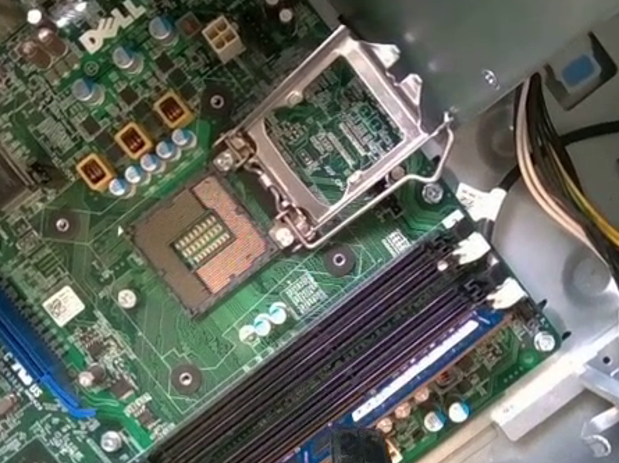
The estimated depth of the processor socket at 201,235 from the camera is 211 mm.
The range from the camera to the spot at pixel 463,21 is 136 mm.
Relative to the camera, the spot at pixel 525,355 sits at a depth of 211 mm.
